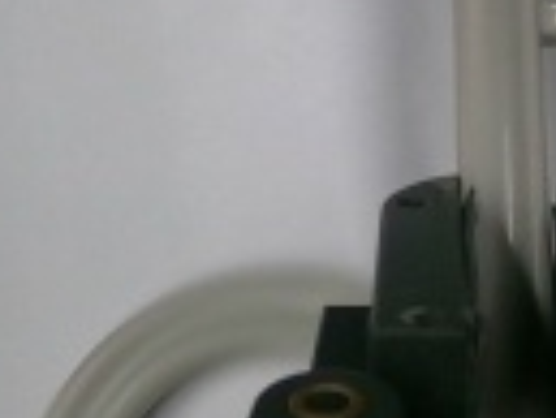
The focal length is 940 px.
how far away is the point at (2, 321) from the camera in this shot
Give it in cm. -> 14.8
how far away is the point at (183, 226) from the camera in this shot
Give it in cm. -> 14.8
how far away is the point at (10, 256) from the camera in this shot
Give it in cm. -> 15.1
